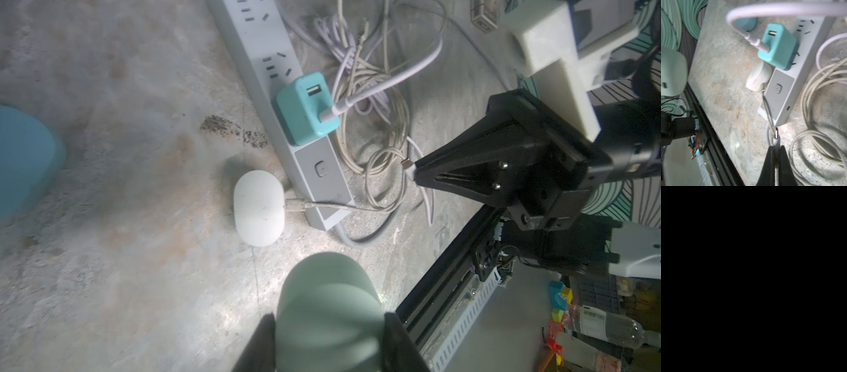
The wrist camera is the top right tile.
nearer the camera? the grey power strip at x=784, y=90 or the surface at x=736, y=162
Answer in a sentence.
The grey power strip at x=784, y=90 is closer to the camera.
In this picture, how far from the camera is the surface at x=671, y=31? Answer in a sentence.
The camera is 52.9 cm from the surface at x=671, y=31.
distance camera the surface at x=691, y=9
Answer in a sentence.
I'd estimate 52.5 cm.
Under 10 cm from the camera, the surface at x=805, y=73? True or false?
false
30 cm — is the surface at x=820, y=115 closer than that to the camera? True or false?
true
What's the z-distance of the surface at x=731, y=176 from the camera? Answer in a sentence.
It's 26.7 cm away.
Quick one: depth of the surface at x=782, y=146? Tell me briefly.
About 8.8 cm.
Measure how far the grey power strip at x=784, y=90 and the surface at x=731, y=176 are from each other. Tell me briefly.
Roughly 24.3 cm in a straight line.
